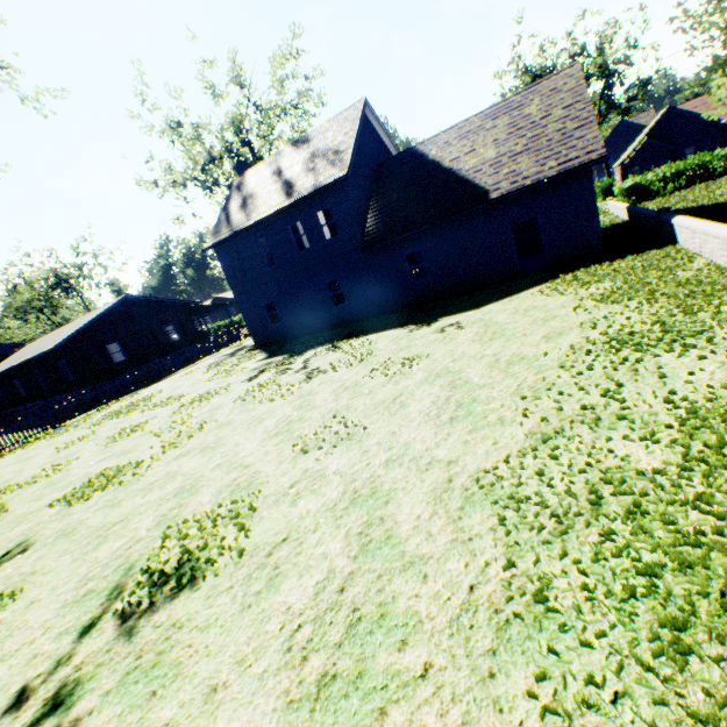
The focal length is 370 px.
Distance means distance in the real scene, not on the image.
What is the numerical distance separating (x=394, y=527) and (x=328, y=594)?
97cm

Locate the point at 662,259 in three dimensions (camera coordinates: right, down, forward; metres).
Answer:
(8.62, -2.99, 10.83)

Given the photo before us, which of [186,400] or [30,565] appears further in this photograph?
[186,400]

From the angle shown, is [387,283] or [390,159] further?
[390,159]

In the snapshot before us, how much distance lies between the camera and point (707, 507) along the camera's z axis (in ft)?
10.1

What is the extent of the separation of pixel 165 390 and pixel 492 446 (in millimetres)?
19883

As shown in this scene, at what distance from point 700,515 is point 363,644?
2868 millimetres

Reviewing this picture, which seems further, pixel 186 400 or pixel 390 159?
pixel 390 159

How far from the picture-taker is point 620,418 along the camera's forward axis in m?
4.55

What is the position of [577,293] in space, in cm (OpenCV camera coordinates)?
(594, -194, 1040)

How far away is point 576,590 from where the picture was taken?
2.81m

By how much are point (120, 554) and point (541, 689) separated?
5.81m

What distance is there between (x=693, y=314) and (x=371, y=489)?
6359 millimetres

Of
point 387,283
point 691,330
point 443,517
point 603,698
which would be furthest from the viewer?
point 387,283

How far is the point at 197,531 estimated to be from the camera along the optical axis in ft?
17.8

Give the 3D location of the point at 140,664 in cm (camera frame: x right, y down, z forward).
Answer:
(-212, 286, 350)

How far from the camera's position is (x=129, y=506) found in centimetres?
709

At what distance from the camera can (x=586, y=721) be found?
6.90ft

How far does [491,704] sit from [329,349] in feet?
44.1

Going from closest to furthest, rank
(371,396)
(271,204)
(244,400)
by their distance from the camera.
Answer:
(371,396) < (244,400) < (271,204)

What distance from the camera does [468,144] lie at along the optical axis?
1834cm

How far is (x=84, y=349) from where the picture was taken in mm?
27040

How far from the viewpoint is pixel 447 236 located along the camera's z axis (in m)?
17.2
